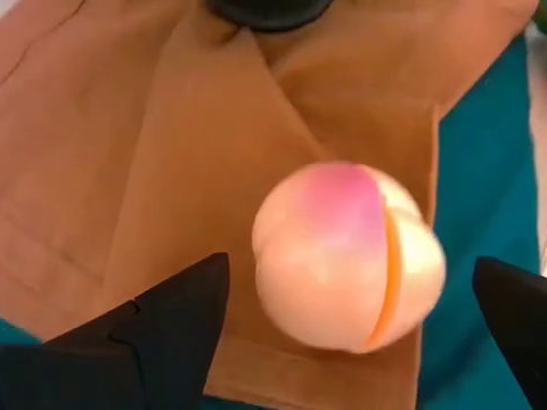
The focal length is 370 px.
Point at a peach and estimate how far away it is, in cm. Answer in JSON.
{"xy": [349, 259], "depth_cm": 8.6}
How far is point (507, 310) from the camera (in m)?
0.093
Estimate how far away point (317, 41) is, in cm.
15.9
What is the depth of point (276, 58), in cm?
15.4
